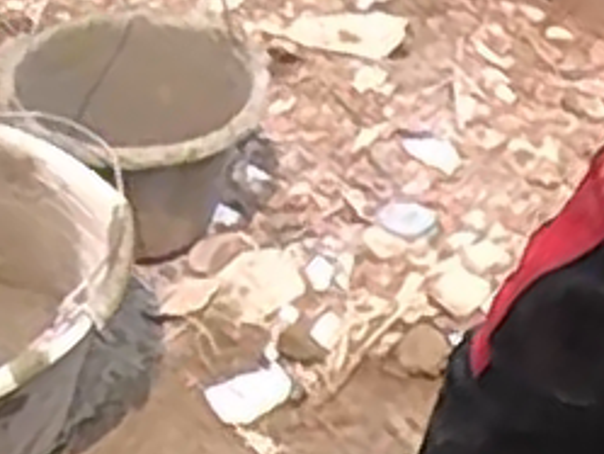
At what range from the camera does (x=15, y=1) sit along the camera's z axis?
1615 millimetres

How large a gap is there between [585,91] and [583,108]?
28 millimetres

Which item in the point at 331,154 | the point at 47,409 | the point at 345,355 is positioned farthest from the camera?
the point at 331,154

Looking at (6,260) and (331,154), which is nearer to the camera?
(6,260)

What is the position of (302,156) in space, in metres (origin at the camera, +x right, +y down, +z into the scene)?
(0.000, -0.074, 1.489)

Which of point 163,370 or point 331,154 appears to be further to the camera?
point 331,154

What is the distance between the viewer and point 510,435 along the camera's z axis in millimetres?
777

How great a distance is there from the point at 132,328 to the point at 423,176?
372 millimetres

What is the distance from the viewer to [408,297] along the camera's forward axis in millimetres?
1348

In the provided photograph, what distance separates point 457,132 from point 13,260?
526mm

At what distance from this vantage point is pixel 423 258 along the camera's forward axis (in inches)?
54.69

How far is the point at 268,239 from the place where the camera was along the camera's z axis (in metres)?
1.396

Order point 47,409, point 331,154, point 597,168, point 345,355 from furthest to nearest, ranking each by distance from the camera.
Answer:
point 331,154 → point 345,355 → point 47,409 → point 597,168

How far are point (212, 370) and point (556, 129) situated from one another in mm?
513

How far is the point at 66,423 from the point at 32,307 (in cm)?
10.9

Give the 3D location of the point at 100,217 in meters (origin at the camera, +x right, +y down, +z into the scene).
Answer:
(-0.163, -0.008, 1.133)

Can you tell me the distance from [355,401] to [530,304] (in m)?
0.574

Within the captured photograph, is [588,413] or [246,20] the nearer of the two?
[588,413]

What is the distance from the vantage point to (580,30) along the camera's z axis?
5.410 feet

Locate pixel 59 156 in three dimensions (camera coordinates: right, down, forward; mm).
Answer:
(-202, -58, 1162)

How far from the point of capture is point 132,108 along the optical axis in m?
1.332

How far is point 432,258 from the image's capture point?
1.385 m

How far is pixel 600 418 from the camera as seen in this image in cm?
74.3
